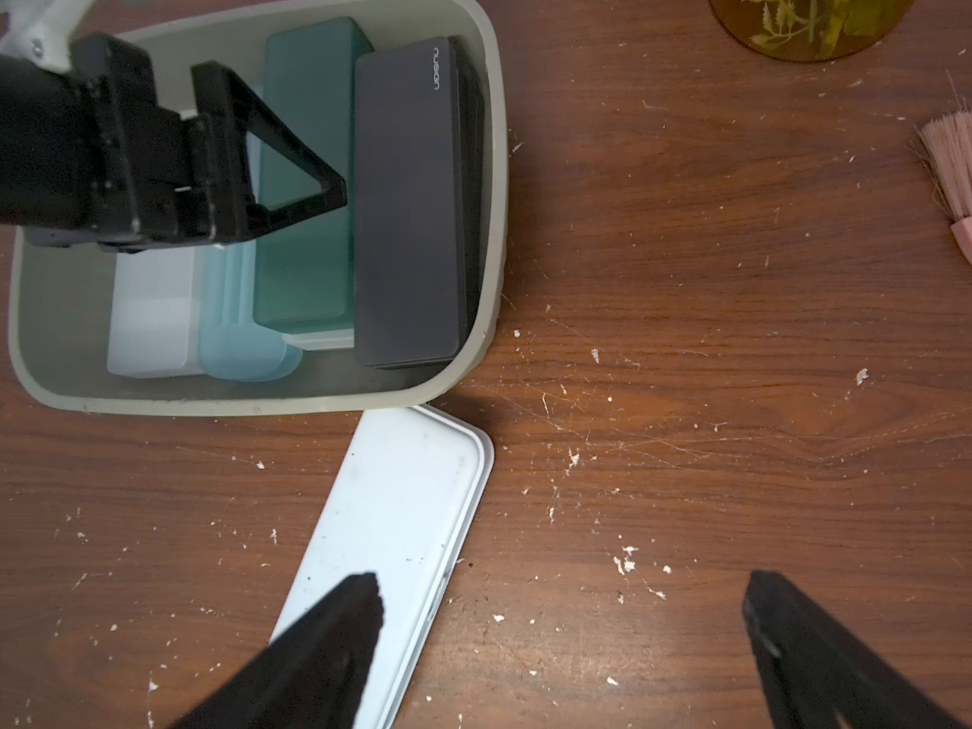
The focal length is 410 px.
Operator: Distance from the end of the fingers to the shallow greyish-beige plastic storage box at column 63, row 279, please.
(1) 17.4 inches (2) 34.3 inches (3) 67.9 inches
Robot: 1
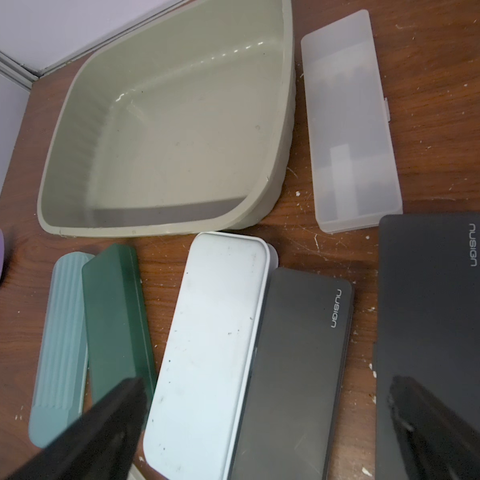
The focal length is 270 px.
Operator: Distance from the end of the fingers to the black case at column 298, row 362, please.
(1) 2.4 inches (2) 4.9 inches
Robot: 2
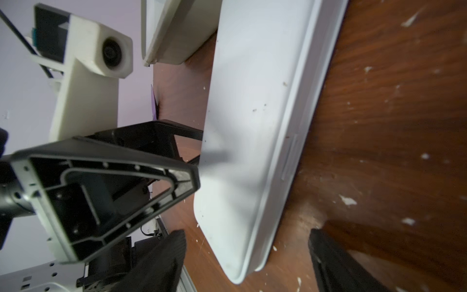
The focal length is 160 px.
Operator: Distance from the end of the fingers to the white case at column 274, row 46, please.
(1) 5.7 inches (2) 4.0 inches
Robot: 2
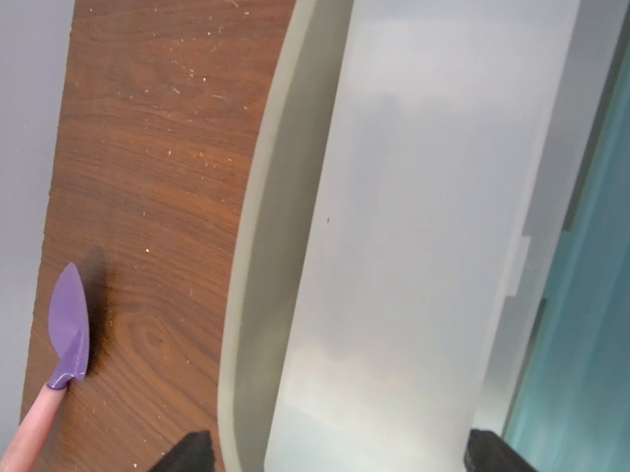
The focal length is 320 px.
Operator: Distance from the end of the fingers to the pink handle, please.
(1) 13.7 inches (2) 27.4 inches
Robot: 1
